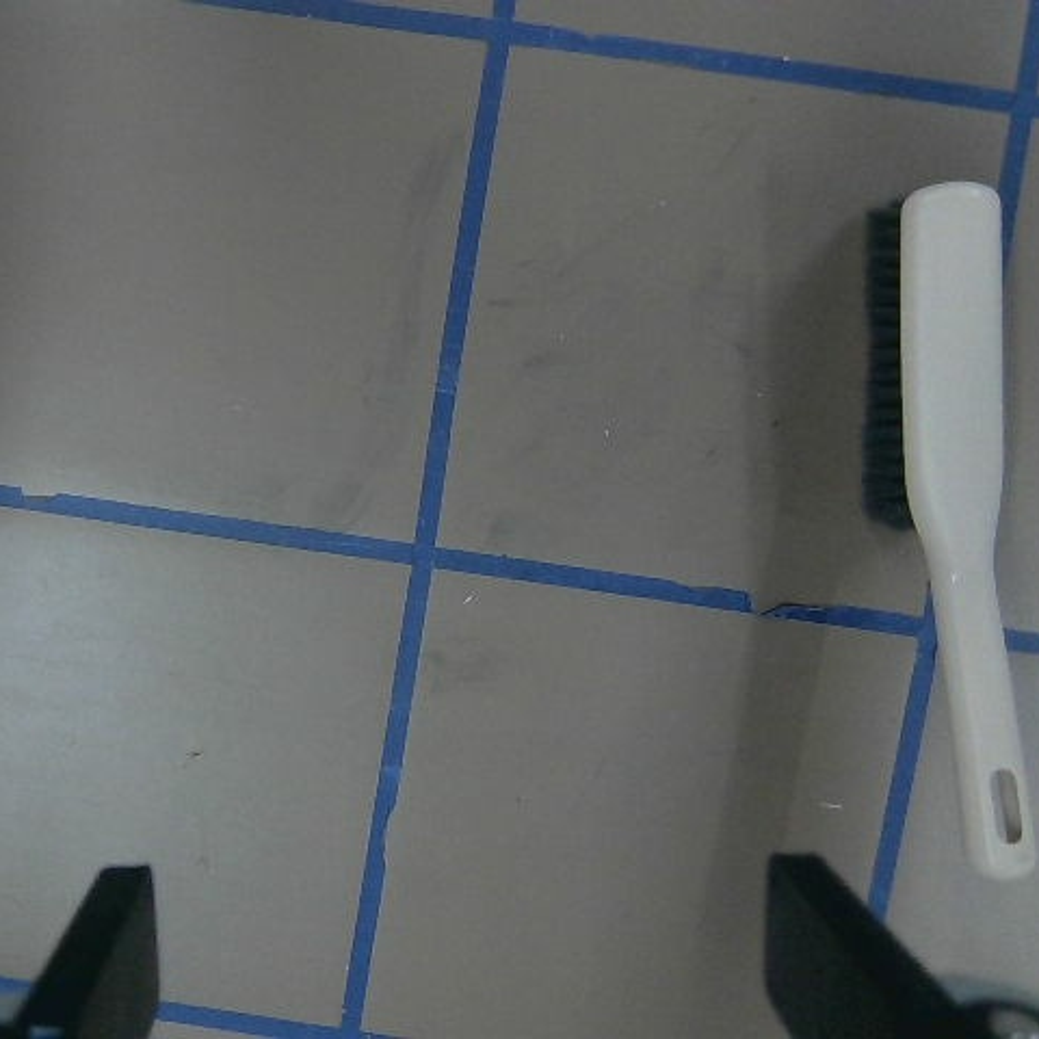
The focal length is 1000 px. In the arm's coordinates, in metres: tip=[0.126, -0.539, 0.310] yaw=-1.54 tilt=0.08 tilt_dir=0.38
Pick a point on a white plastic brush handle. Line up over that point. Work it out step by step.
White plastic brush handle: at (951, 221)
Where the gripper would land: (429, 633)
Gap right in the image ~ 0.212 m
Gap up in the image ~ 0.172 m
Image right, in the arm's axes = (cos(yaw), sin(yaw)) = (cos(-1.54), sin(-1.54)) = (0.031, -1.000)
Image up, in the arm's axes = (-sin(yaw), cos(yaw)) = (1.000, 0.031)
Move = gap right * image right + gap up * image up = 0.212 * (0.031, -1.000) + 0.172 * (1.000, 0.031) = (0.179, -0.207) m
Target = tip + move = (0.126, -0.539) + (0.179, -0.207) = (0.305, -0.746) m
Length of the move = sqrt(0.179**2 + (-0.207)**2) = 0.274 m
Lined up to begin with (within 0.02 m)? 0.274 >= 0.02, so no
